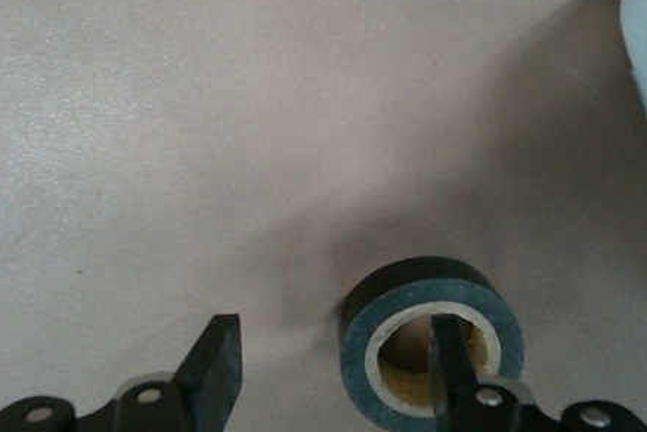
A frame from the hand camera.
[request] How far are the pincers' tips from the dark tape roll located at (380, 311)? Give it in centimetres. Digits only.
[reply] 2.3
